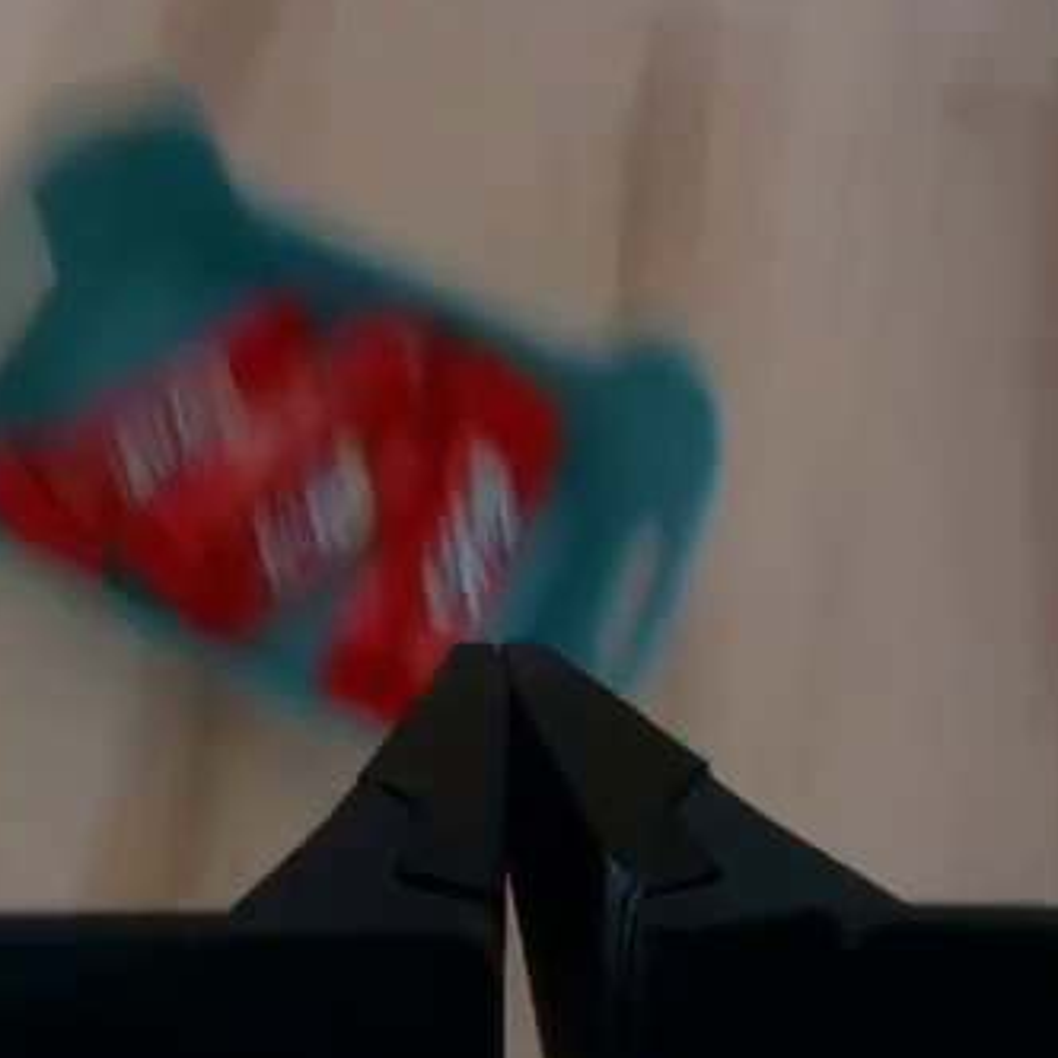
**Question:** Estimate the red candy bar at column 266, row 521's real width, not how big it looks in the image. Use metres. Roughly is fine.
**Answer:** 0.04 metres

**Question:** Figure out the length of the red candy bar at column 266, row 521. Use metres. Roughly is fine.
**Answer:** 0.08 metres

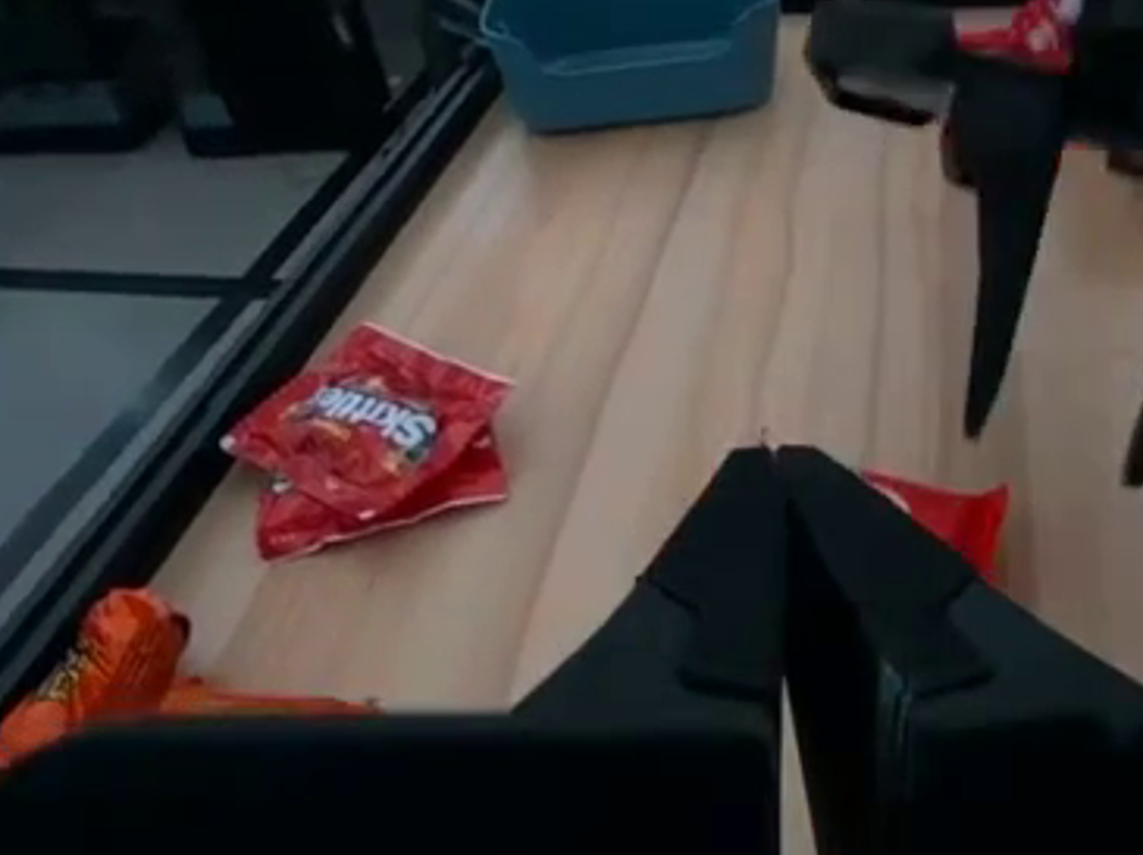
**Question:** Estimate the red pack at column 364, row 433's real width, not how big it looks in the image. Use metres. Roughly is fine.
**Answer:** 0.09 metres

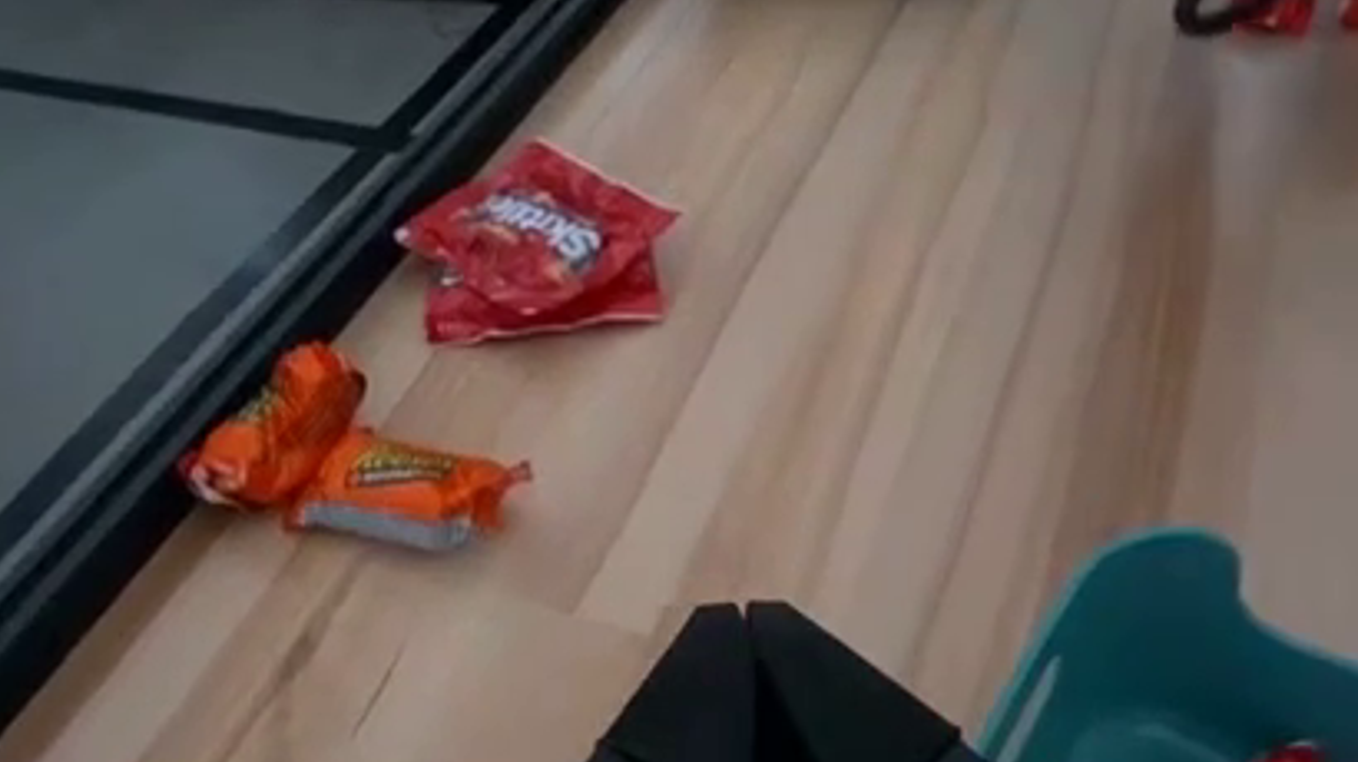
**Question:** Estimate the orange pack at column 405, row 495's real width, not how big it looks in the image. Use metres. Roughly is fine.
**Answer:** 0.03 metres

